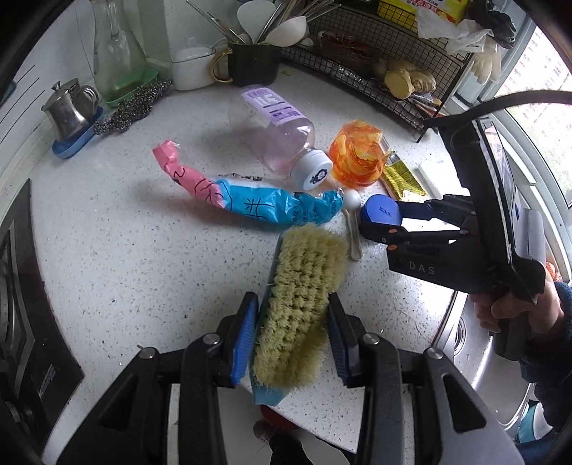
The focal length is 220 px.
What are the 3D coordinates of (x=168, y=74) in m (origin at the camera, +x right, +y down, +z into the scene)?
(-0.204, -0.282, 0.253)

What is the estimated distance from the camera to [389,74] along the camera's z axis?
0.240m

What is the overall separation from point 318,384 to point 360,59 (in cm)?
47.6

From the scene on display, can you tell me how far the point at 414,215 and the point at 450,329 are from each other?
0.451ft

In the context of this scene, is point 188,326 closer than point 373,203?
Yes

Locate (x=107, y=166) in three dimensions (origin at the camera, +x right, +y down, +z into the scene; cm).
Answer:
(-24.7, -9.9, 21.0)

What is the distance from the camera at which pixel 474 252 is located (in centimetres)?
9.1

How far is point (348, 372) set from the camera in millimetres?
63

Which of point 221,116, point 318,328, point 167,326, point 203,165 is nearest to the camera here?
point 318,328

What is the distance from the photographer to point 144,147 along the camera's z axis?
227mm

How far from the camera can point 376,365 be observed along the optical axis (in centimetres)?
5.9

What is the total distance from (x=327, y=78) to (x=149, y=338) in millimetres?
493

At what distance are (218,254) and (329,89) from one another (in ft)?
1.113

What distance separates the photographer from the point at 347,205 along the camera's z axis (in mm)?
220

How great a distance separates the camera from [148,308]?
0.161m

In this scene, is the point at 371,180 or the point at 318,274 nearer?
the point at 318,274

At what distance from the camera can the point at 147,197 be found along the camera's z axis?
20.1 cm
